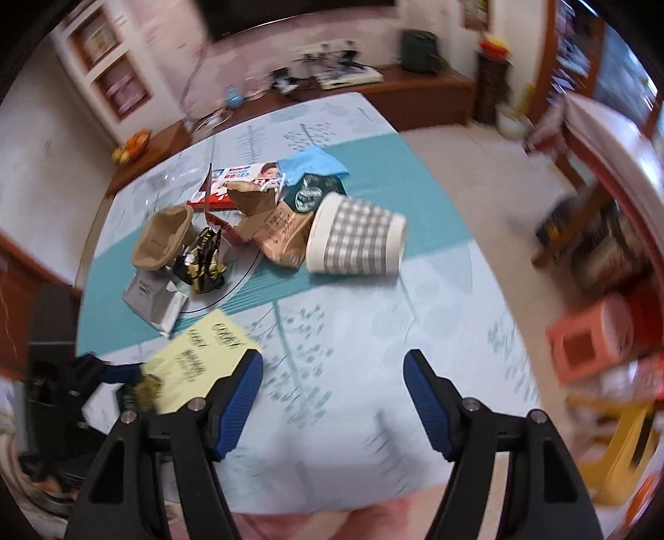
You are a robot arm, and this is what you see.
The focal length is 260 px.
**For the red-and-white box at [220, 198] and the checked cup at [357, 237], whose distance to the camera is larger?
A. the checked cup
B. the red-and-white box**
B. the red-and-white box

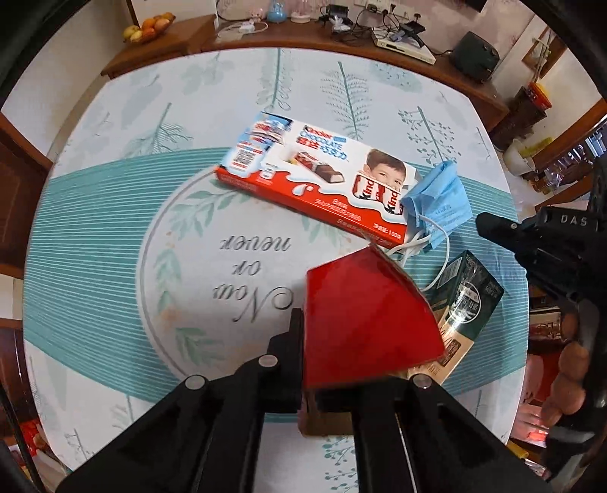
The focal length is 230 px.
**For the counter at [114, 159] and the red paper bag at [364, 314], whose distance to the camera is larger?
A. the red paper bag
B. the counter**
B. the counter

